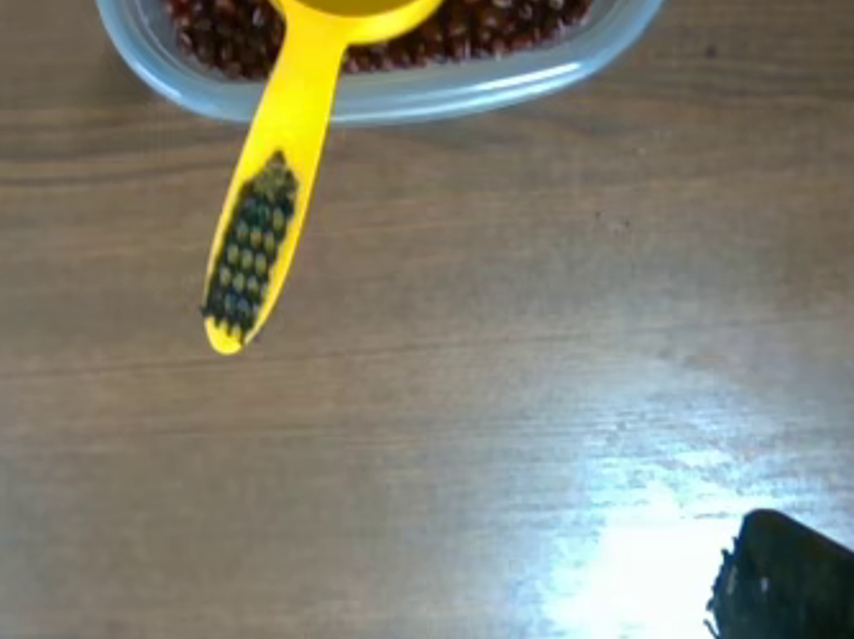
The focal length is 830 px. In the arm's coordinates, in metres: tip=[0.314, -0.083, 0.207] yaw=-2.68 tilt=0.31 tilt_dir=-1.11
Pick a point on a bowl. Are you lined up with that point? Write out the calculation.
Bowl: at (443, 90)
Going straight down, the gripper lands at: (341, 268)
Gap right in the picture: about 0.028 m
Gap up in the picture: about 0.061 m
Picture right, in the arm's axes = (cos(yaw), sin(yaw)) = (cos(-2.68), sin(-2.68)) = (-0.895, -0.445)
Picture up, in the arm's axes = (-sin(yaw), cos(yaw)) = (0.445, -0.895)
Move = gap right * picture right + gap up * picture up = 0.028 * (-0.895, -0.445) + 0.061 * (0.445, -0.895) = (0.002, -0.067) m
New position = tip + move = (0.314, -0.083) + (0.002, -0.067) = (0.316, -0.150) m
Distance to move = sqrt(0.002^2 + (-0.067)^2) = 0.067 m
Lined up (within 0.02 m)? 0.067 >= 0.02, so no
